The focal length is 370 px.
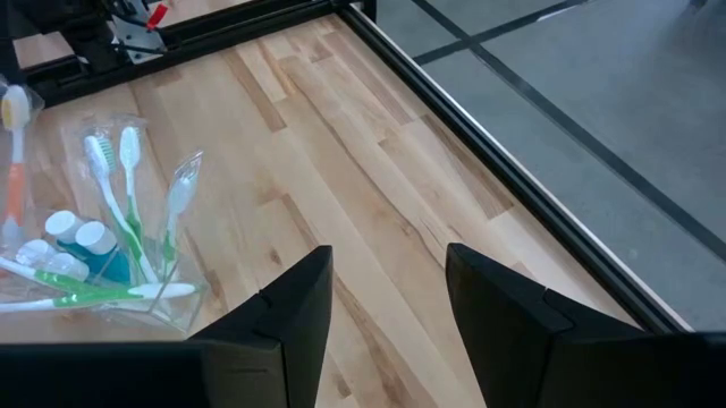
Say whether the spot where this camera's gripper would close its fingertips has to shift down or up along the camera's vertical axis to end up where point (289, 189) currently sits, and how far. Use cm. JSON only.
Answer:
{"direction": "up", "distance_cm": 3.2}

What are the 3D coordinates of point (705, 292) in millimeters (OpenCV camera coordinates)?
(1177, 313, 1252)

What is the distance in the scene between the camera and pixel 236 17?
0.596 metres

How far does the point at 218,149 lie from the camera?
47.2 centimetres

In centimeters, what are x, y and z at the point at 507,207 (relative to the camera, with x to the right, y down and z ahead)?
(17.1, 0.8, 43.0)

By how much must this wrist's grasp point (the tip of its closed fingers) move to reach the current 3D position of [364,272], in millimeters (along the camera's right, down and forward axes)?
(-6, 56, 278)

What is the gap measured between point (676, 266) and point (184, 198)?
1.645 metres

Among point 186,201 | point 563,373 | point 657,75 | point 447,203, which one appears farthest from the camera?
point 657,75

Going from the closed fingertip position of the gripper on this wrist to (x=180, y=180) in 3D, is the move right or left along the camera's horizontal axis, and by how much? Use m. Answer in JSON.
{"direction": "left", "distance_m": 0.127}

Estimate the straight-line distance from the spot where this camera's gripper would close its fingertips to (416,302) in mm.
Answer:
279

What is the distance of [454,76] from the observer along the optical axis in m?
1.805

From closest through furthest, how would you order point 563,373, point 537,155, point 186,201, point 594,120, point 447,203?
point 563,373, point 186,201, point 447,203, point 537,155, point 594,120

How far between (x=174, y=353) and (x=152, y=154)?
1.643ft

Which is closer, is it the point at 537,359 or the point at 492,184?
the point at 537,359

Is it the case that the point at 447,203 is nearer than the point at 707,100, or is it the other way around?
the point at 447,203

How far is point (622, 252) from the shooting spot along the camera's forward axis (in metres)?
1.327

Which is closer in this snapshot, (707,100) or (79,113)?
(79,113)

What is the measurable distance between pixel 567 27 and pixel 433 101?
2033 millimetres

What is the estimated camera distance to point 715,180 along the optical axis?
150.8cm

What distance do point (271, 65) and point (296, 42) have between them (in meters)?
0.064

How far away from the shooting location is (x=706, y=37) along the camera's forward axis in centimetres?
200.7

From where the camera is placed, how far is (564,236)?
1.316ft

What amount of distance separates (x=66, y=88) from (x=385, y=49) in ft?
1.486

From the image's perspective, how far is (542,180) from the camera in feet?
4.866

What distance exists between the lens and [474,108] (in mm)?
1693

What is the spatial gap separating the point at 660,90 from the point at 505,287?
2.306 m

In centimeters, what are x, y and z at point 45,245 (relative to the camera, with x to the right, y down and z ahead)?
(-25.4, 3.6, 29.7)
